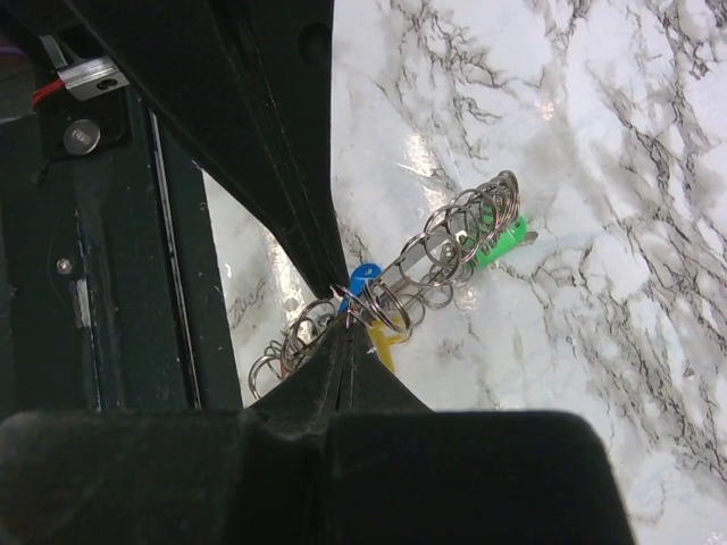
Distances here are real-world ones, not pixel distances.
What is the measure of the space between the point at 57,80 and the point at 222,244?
0.660ft

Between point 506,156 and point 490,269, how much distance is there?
0.080 metres

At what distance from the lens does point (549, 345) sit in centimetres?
27.7

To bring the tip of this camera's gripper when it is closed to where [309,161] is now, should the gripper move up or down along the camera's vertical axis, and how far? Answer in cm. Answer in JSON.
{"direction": "up", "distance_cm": 4.7}

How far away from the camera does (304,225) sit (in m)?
0.121

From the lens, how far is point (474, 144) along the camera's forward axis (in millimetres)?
308

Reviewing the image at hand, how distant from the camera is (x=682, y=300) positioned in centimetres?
27.2

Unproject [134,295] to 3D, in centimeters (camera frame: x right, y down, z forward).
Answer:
(-16.8, 1.5, 32.0)

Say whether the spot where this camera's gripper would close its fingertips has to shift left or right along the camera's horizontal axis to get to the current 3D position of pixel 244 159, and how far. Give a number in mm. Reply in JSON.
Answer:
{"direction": "left", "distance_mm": 22}

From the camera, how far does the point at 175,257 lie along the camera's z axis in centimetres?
32.5

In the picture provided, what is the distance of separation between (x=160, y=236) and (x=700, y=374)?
36.8 centimetres

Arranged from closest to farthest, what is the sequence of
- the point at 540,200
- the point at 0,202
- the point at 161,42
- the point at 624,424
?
the point at 161,42 → the point at 624,424 → the point at 540,200 → the point at 0,202

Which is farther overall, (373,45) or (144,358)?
(373,45)

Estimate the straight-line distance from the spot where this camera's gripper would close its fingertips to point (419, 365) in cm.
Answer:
14.7

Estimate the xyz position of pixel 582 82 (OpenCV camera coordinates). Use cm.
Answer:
(15.0, -13.4, 30.6)

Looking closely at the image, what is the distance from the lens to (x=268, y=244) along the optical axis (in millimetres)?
313

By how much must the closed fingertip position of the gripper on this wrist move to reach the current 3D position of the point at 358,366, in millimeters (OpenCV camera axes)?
(4, 1, -46)

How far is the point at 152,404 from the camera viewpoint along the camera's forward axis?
30.4 cm

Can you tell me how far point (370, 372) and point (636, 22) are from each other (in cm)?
34.6

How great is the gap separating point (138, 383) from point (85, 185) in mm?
158

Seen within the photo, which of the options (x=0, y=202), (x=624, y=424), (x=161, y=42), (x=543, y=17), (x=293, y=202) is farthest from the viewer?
(x=0, y=202)

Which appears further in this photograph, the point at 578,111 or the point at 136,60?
the point at 578,111

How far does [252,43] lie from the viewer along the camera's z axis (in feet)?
0.285

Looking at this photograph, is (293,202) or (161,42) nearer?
(161,42)

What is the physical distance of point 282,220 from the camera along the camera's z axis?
0.384 feet

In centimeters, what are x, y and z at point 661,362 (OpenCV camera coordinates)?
(17.9, 5.3, 26.7)
